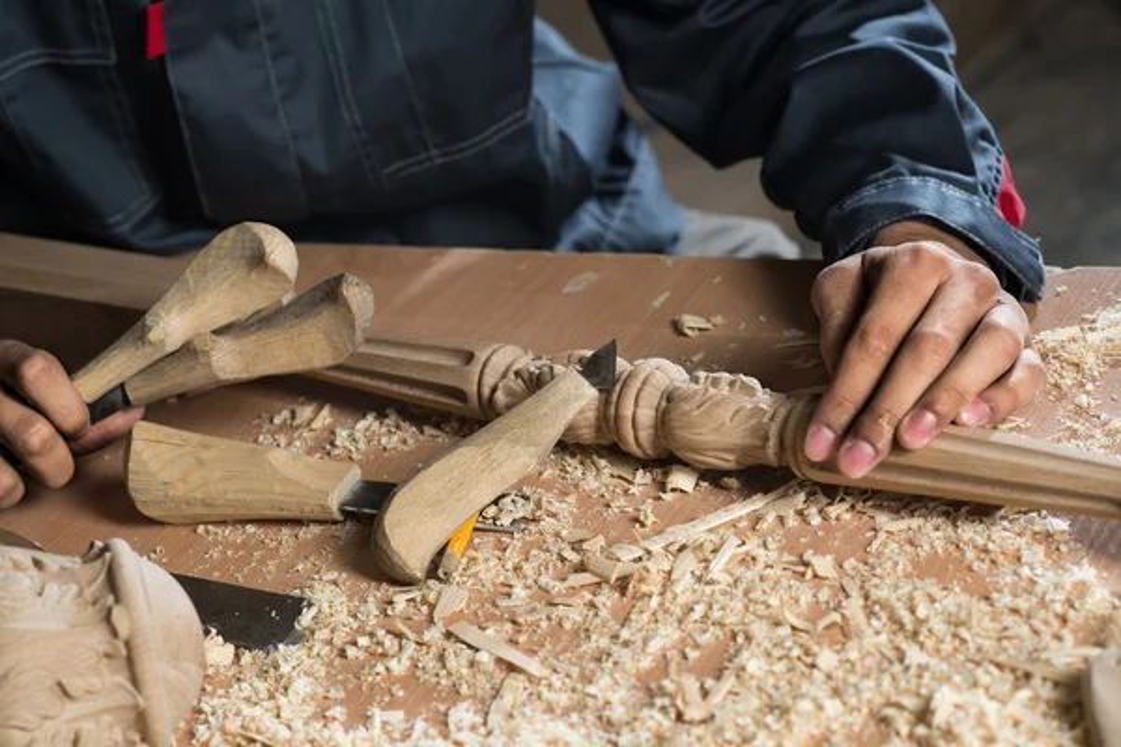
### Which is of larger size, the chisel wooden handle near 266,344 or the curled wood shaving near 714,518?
The chisel wooden handle is bigger in reality.

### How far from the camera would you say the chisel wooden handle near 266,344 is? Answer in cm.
The depth is 71.9 centimeters.

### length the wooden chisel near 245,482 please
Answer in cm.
My estimate is 16.2 centimeters.

